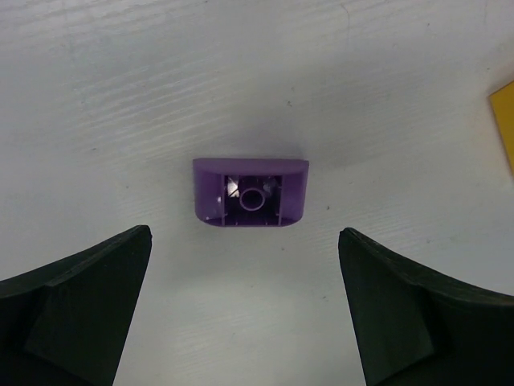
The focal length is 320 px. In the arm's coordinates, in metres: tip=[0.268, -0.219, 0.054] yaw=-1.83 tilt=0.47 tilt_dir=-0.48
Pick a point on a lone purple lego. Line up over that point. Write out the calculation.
Lone purple lego: pixel (250, 193)
Where the gripper would land: (239, 217)
Gap right in the picture ≈ 0.006 m
Gap up in the picture ≈ 0.012 m
Picture right, in the arm's axes = (cos(yaw), sin(yaw)) = (cos(-1.83), sin(-1.83)) = (-0.256, -0.967)
Picture up, in the arm's axes = (-sin(yaw), cos(yaw)) = (0.967, -0.256)
Move = gap right · picture right + gap up · picture up = 0.006 · (-0.256, -0.967) + 0.012 · (0.967, -0.256) = (0.010, -0.009) m
New position = tip + move = (0.268, -0.219) + (0.010, -0.009) = (0.278, -0.228) m
Distance to move = √(0.010² + (-0.009)²) = 0.013 m
Already lined up (within 0.02 m)? 0.013 < 0.02, so yes
